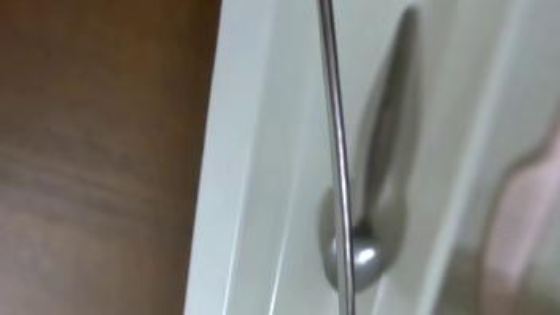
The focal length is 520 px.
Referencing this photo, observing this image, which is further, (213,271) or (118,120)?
(118,120)

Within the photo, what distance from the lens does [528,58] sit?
199 mm

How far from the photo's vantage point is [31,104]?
263 mm

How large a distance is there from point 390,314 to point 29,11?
0.212m

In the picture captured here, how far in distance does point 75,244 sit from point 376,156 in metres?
0.161

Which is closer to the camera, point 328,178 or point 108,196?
point 328,178

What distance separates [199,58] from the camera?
237 mm

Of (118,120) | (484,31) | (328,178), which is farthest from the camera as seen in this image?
(118,120)

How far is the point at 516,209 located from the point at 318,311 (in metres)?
0.106

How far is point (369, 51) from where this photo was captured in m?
0.213

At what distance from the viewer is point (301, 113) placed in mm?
227

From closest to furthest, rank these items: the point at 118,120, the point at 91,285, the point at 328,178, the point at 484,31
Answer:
the point at 484,31 → the point at 328,178 → the point at 118,120 → the point at 91,285

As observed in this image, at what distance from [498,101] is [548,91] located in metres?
0.020

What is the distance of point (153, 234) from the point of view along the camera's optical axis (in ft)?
0.871

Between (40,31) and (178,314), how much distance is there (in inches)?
5.84

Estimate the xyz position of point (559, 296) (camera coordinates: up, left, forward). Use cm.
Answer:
(-6.3, -12.8, 21.7)

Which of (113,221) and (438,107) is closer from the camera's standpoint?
(438,107)

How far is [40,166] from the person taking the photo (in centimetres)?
27.0

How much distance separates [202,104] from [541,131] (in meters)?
0.148

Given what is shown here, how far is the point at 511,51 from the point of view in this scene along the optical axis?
200mm

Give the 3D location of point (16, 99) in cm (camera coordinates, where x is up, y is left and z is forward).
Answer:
(2.6, 12.1, 26.4)

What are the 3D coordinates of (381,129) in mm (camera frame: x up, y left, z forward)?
(12, -44, 220)

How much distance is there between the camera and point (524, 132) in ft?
0.674
